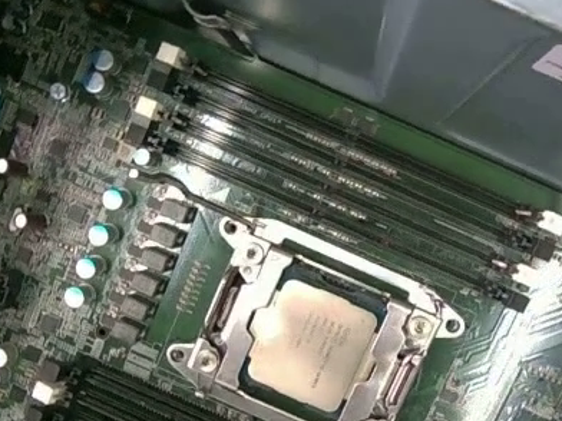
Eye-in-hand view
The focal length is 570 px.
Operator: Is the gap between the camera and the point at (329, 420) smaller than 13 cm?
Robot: No
